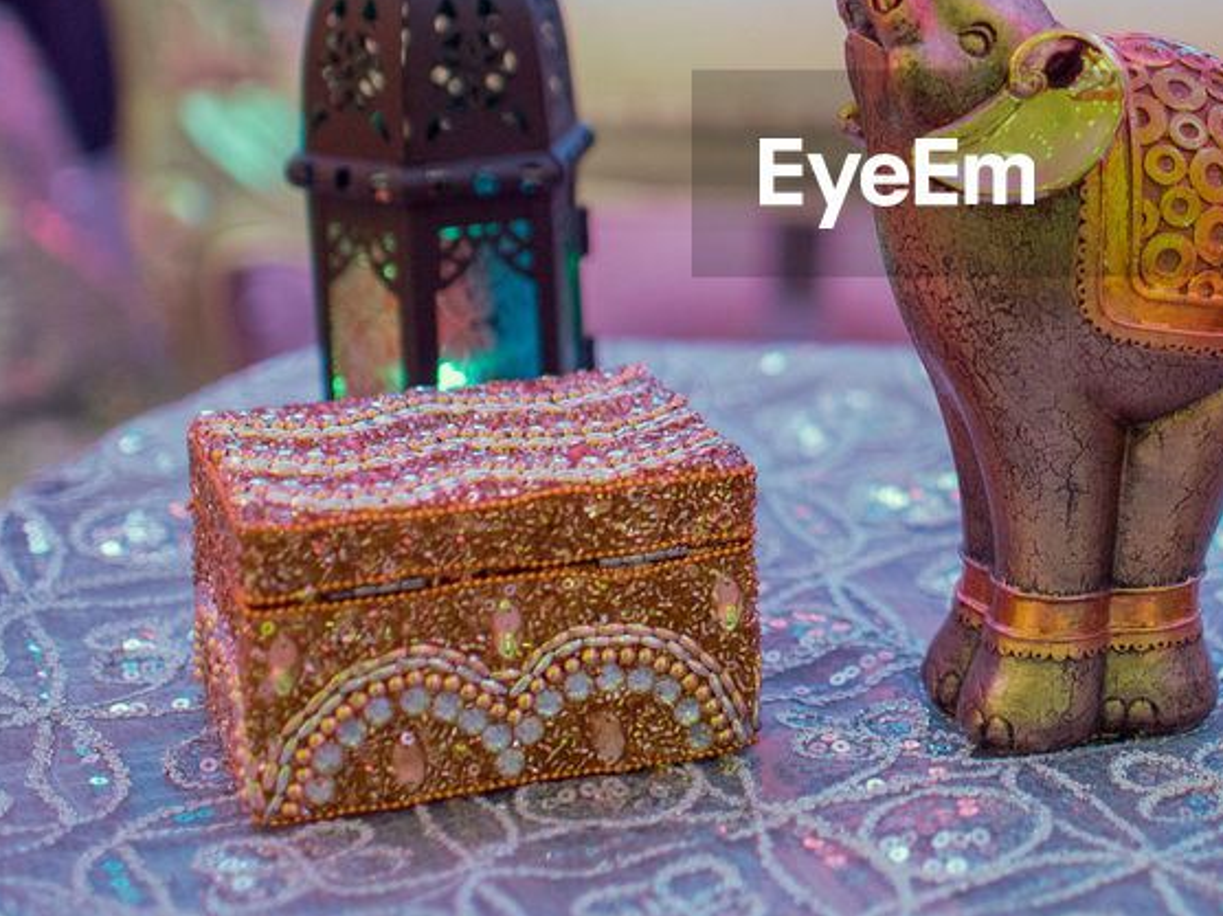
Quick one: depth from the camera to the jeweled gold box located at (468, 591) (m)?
0.804 meters
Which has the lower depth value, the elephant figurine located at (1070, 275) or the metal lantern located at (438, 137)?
the elephant figurine
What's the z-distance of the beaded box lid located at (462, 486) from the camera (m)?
0.808 meters
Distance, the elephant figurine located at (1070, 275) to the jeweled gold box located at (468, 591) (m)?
0.152 meters
